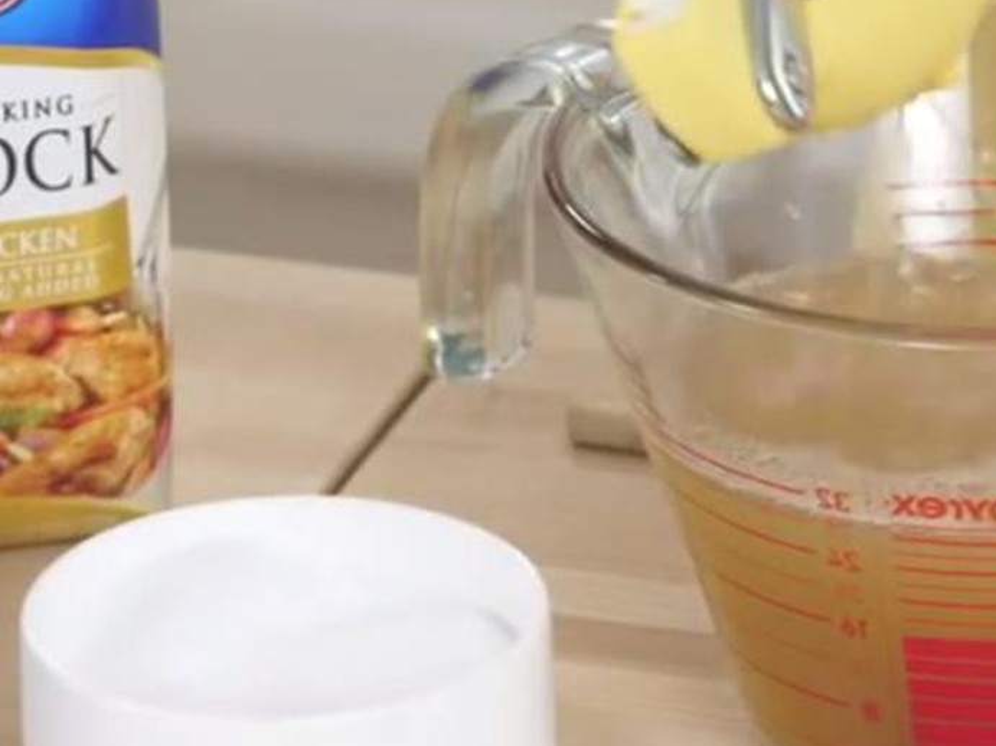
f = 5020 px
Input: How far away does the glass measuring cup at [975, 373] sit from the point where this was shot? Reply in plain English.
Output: It's about 0.857m away.
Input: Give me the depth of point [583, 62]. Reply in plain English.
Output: I'd say 0.885m.
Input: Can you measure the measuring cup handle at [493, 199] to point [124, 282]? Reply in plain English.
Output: 0.094m
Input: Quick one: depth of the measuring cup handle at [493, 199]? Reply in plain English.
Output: The measuring cup handle at [493, 199] sits about 0.888m away.
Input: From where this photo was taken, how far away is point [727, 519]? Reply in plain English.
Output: Close to 0.888m.
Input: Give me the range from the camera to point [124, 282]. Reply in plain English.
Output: I'd say 0.943m.
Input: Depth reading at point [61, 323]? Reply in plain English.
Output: I'd say 0.936m.
